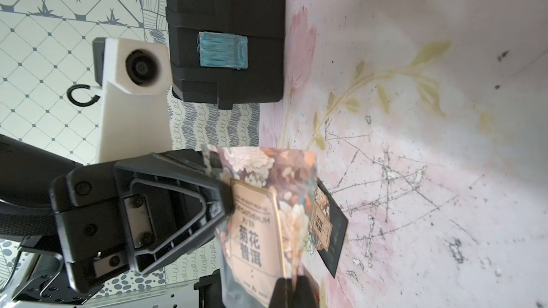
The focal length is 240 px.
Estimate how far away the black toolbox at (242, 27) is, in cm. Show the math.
Real size ≈ 17.6 cm
Opposite edges: (168, 26), (284, 28)
Size in pixels = √((284 − 168)² + (28 − 26)²) = 116 px
Distance from the camera = focal length × real size ÷ size in pixels = 240 × 17.6 ÷ 116 = 36.4 cm
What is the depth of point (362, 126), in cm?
22.3
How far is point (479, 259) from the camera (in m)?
0.131
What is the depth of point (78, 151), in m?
0.561
